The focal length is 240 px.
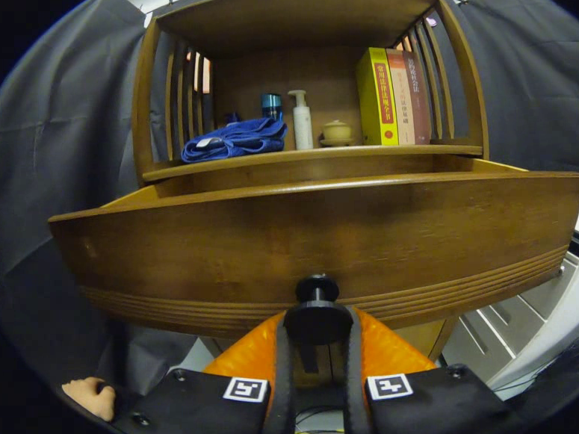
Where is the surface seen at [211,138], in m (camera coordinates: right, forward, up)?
(-0.148, 0.420, 0.165)

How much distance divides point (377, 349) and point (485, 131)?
1.303ft

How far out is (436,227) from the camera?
0.435 feet

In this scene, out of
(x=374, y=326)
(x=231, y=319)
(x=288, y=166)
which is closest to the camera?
(x=374, y=326)

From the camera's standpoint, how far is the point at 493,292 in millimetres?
145

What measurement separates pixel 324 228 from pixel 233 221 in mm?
53

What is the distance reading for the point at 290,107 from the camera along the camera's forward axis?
65.6 cm

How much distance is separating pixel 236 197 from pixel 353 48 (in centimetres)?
78.1

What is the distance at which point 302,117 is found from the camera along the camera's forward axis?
0.595 meters

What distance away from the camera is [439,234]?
0.440 feet

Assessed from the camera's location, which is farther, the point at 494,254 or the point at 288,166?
the point at 288,166

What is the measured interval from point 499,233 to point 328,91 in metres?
0.684

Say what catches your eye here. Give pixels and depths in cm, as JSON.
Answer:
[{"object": "crumpled blue towel", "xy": [234, 140], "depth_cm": 41.3}, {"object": "black knob", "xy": [317, 288], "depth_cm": 14.1}, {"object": "wooden cabinet", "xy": [314, 37], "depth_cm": 53.2}, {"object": "countertop", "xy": [314, 153], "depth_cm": 35.0}, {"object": "dark blue cup", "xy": [272, 106], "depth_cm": 56.2}, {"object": "white pump bottle", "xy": [301, 120], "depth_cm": 59.8}]

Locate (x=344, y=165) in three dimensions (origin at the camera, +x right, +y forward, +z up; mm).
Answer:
(91, 399, 101)

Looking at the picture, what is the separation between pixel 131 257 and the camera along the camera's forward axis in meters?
0.159

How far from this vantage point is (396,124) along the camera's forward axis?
465 mm

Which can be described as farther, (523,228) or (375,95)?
(375,95)

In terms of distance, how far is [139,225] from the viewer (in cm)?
14.9
